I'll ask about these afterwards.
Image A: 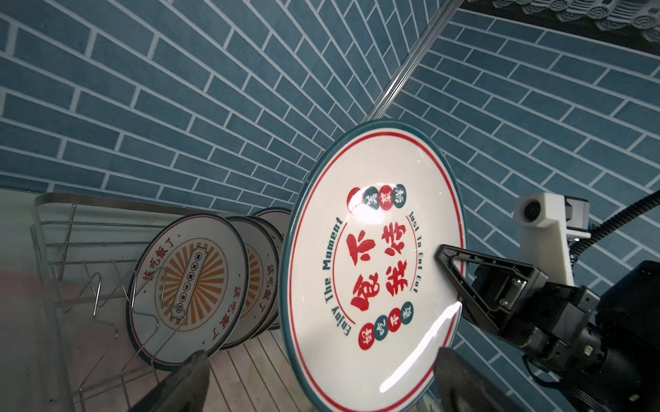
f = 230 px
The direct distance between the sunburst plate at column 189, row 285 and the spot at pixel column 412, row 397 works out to 0.281 meters.
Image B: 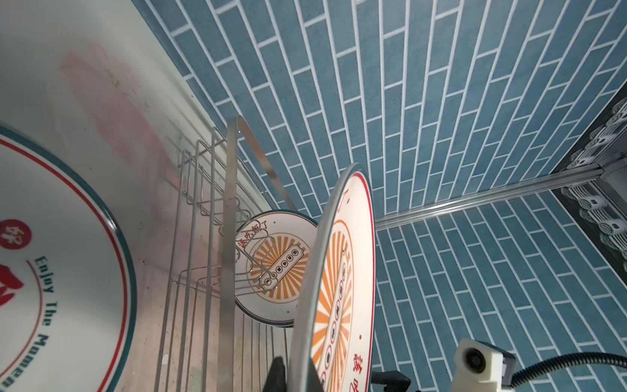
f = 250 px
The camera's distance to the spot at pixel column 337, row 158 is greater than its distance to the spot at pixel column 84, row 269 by 0.493 meters.
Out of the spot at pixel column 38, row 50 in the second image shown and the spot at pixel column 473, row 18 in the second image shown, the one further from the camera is the spot at pixel column 473, row 18 in the second image shown.
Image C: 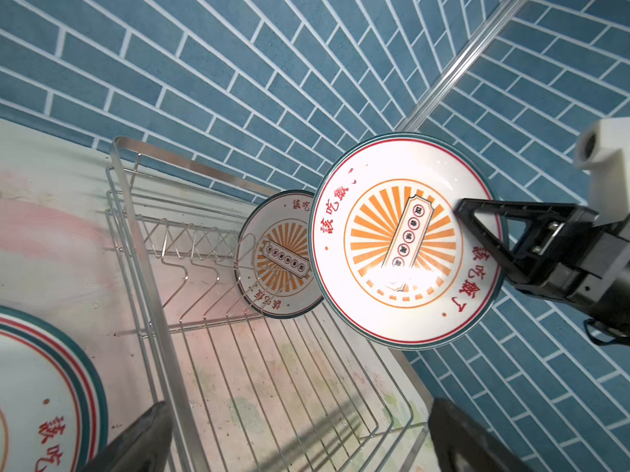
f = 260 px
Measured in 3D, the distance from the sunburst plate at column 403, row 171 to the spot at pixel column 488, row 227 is 0.083 meters.
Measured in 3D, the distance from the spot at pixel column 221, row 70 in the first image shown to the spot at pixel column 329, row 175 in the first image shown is 0.450 meters.
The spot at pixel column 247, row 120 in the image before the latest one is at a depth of 0.546 meters.
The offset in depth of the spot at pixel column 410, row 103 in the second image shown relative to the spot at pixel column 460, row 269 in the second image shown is -0.216 meters.
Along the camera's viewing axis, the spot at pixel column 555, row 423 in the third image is 0.529 meters out.
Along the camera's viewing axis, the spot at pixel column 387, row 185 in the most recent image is 0.244 meters out.
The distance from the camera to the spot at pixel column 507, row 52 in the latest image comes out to 0.694 meters.
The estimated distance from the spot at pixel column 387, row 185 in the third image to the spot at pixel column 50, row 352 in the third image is 0.303 meters.
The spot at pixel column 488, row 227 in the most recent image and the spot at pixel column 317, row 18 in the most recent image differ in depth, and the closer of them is the spot at pixel column 488, row 227 in the most recent image.
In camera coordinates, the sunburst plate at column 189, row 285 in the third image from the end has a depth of 0.306 meters.
